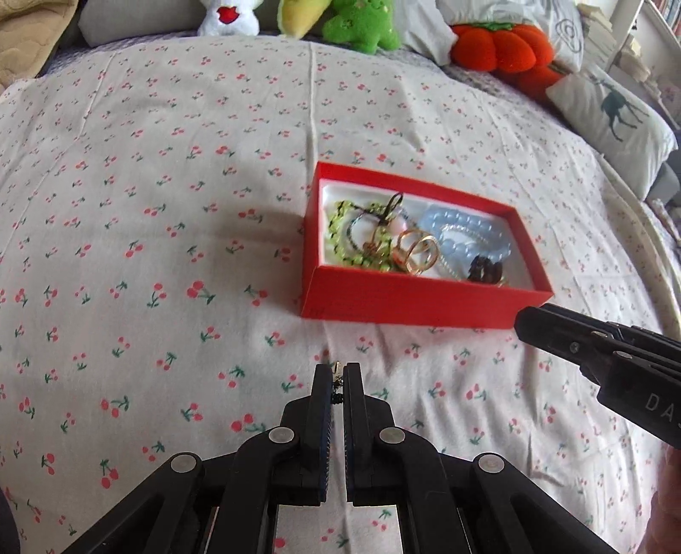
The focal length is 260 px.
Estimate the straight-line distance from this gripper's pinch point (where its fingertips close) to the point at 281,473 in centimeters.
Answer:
6.7

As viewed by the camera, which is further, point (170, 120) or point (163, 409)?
point (170, 120)

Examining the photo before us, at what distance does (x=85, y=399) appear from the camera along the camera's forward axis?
0.425 feet

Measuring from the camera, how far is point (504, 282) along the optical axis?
0.704ft

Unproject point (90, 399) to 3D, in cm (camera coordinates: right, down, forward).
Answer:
(-14.8, 6.6, 13.1)

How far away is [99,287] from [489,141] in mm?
502

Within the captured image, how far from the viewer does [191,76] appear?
0.30m

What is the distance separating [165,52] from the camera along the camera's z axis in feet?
0.95

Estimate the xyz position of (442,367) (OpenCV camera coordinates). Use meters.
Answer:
(0.070, 0.056, 0.203)

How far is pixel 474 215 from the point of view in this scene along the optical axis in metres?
0.24

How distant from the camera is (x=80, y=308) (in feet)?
0.51

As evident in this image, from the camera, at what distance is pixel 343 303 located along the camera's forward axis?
18.7 cm

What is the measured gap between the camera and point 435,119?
374 millimetres

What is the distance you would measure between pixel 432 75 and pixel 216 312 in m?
0.50

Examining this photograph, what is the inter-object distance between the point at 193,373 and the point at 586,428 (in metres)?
0.31

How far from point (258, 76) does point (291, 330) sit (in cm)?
33.0

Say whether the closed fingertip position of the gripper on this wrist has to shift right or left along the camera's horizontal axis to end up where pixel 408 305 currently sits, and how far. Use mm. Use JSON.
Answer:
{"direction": "right", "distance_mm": 43}

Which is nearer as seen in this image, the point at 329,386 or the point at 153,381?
the point at 329,386

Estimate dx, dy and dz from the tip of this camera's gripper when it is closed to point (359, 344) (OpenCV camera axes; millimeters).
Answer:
(13, 2, 69)

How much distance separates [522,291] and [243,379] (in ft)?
0.61

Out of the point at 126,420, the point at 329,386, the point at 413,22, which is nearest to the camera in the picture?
the point at 329,386

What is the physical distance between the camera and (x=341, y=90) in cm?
34.7

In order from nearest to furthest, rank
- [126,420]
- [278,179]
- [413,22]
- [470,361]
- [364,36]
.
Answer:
[126,420], [470,361], [278,179], [364,36], [413,22]

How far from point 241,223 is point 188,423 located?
0.476 feet

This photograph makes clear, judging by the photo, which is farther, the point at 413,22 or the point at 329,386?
the point at 413,22

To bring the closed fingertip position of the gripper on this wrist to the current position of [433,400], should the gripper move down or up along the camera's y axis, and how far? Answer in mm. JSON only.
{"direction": "down", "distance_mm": 40}

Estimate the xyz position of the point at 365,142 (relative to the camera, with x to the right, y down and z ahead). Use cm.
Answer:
(2.6, -15.2, 30.5)
